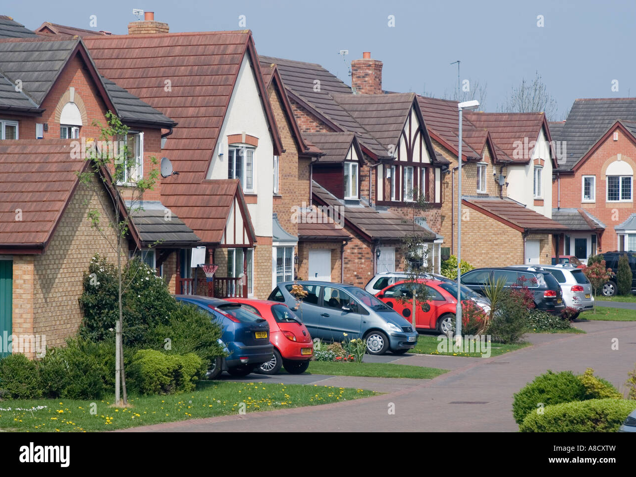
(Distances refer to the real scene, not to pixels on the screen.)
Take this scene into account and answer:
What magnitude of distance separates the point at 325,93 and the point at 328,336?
22.3 m

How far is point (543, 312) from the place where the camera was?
3194 cm

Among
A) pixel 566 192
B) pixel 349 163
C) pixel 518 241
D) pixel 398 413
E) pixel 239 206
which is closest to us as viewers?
pixel 398 413

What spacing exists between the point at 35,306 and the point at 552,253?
1616 inches

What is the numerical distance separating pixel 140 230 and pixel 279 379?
21.1ft

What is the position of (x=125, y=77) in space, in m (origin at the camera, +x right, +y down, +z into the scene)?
(-5.82, -4.89, 28.39)

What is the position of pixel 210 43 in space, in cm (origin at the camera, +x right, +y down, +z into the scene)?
(-327, -593, 2847)

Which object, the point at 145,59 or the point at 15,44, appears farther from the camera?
the point at 145,59

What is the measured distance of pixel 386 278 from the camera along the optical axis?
97.2 feet

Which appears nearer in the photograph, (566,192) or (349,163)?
(349,163)

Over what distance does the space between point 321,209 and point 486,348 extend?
39.7 ft

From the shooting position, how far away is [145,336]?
1751 centimetres

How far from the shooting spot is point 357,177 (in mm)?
38563

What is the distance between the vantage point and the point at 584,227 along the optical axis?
55.0 metres

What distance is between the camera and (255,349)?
60.3 ft

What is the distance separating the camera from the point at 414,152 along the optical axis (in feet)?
137

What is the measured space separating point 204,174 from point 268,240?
4.38 m

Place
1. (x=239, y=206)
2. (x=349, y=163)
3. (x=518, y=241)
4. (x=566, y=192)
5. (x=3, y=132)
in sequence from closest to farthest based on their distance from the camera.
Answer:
1. (x=3, y=132)
2. (x=239, y=206)
3. (x=349, y=163)
4. (x=518, y=241)
5. (x=566, y=192)

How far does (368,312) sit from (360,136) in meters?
17.0

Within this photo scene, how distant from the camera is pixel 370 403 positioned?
54.3ft

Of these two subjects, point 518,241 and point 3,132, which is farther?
point 518,241
